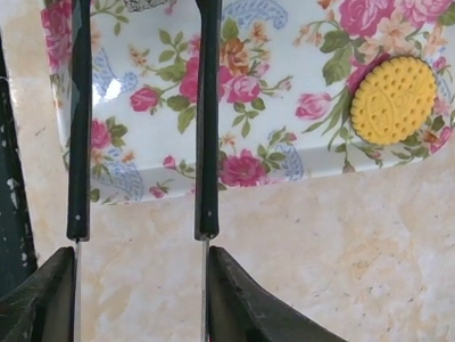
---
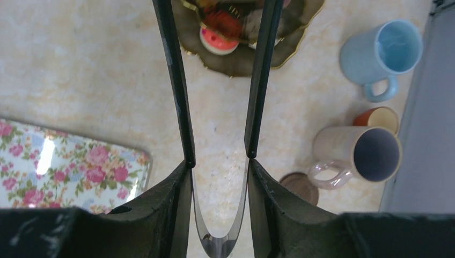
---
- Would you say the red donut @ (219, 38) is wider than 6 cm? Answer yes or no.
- no
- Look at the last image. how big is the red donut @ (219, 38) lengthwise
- around 6.0 cm
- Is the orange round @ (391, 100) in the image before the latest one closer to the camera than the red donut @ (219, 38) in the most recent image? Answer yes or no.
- yes
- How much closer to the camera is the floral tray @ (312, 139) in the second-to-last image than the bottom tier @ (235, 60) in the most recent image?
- 13.2 cm
